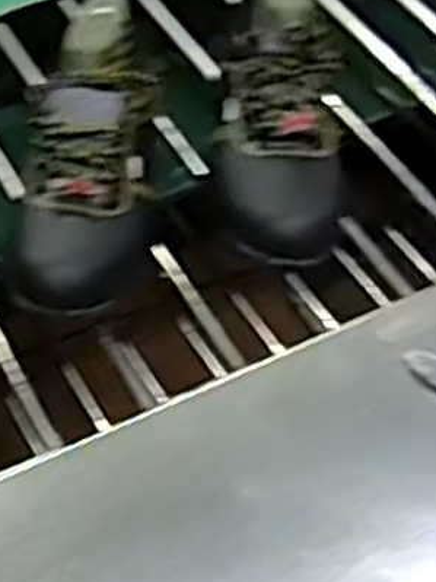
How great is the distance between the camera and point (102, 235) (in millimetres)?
713

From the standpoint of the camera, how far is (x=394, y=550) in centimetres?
58.4

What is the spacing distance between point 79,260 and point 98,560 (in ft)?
0.690

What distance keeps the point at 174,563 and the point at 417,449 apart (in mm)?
166

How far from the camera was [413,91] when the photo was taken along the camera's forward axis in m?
0.928

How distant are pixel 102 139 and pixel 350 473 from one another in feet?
0.960

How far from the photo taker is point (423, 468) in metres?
0.624

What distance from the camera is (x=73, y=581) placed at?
565 millimetres

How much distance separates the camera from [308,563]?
1.895 feet

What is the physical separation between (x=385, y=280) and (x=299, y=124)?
0.130 metres

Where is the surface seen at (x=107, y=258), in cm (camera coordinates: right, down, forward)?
(-7.5, -2.1, 71.4)

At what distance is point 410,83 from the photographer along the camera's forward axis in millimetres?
930

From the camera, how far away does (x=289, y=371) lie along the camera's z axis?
672mm

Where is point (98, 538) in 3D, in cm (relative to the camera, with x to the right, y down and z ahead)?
(-6.8, 14.2, 58.6)

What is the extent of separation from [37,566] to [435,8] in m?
0.687

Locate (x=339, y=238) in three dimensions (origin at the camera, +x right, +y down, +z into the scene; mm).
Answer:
(91, -38, 811)

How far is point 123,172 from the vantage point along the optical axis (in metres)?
0.748
